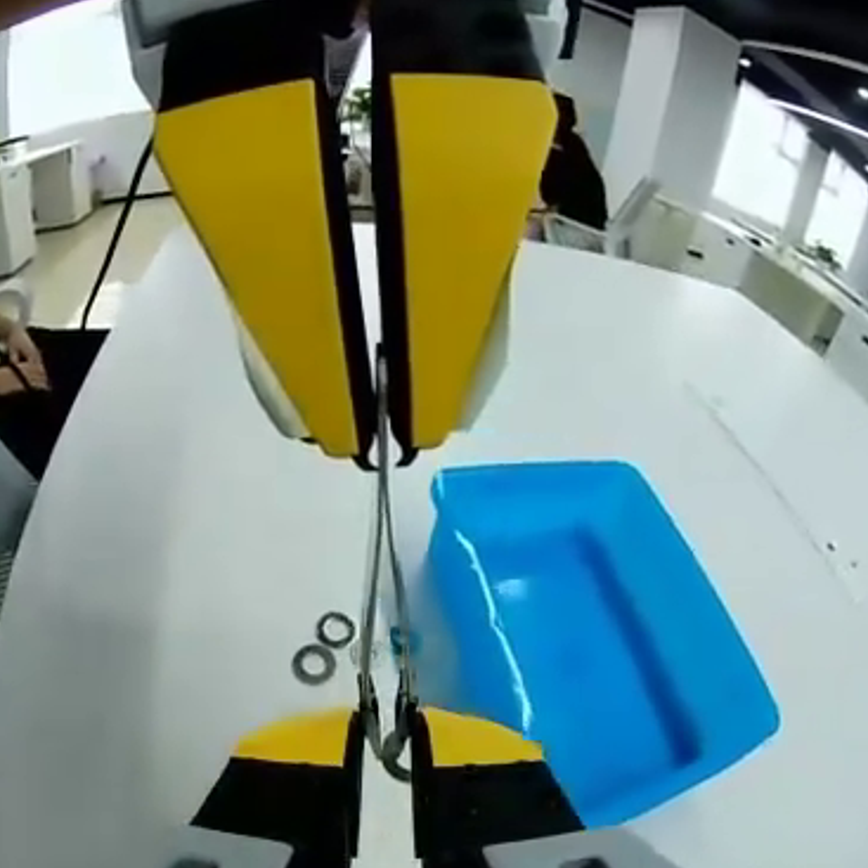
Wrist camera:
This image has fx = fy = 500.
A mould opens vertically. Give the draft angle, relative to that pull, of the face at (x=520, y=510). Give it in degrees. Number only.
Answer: 3
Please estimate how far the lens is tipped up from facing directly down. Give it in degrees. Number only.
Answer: 53
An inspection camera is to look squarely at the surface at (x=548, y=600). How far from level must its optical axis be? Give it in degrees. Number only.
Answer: 89
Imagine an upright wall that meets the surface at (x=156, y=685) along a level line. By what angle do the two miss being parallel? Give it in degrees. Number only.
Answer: 90
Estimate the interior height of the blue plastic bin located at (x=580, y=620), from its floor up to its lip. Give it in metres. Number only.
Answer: 0.051
